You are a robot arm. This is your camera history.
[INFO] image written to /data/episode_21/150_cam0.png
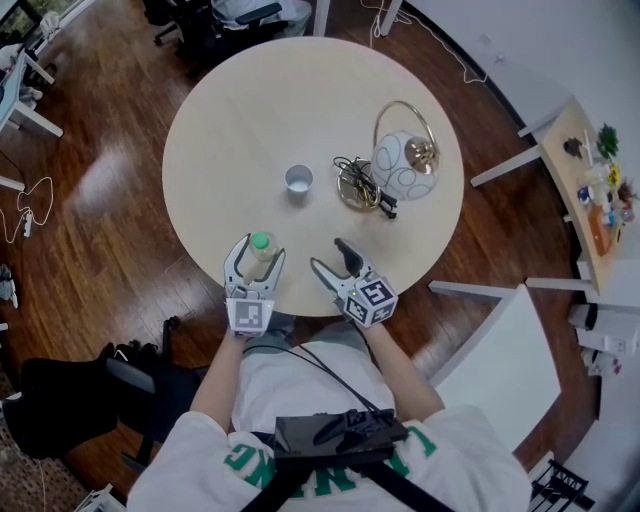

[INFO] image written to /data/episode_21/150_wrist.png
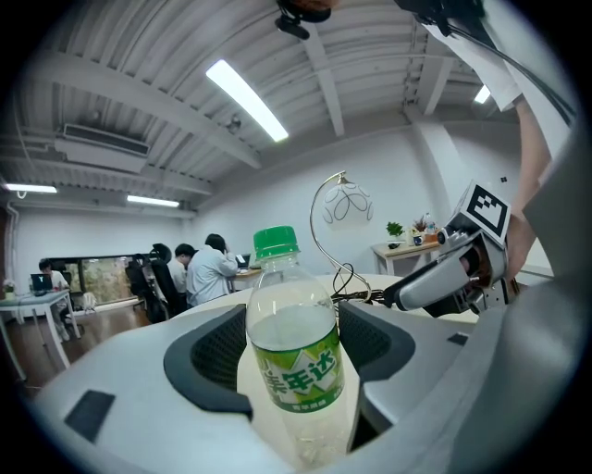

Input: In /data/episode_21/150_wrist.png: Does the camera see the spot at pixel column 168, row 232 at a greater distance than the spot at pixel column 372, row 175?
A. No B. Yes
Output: B
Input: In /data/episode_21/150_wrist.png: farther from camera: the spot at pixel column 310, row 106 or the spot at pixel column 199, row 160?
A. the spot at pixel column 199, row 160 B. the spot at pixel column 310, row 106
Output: A
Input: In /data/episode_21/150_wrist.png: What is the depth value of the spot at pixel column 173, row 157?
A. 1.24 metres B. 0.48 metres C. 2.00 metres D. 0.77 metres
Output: C
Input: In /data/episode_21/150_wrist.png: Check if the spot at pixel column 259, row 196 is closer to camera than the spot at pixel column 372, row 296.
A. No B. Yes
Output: A
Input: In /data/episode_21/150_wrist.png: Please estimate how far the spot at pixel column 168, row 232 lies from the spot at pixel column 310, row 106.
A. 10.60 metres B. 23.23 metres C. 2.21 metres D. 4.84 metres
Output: D
